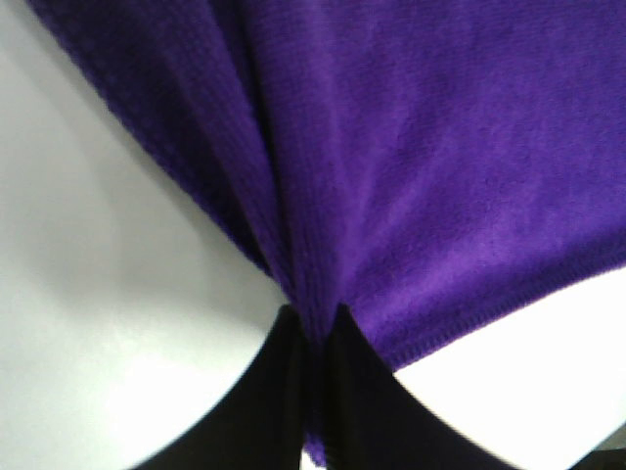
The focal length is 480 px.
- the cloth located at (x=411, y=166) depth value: 12.8 cm
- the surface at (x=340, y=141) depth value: 11.5 cm
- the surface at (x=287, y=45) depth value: 10.2 cm
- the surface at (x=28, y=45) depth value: 8.6 cm
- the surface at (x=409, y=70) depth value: 11.9 cm
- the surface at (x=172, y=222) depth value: 10.8 cm
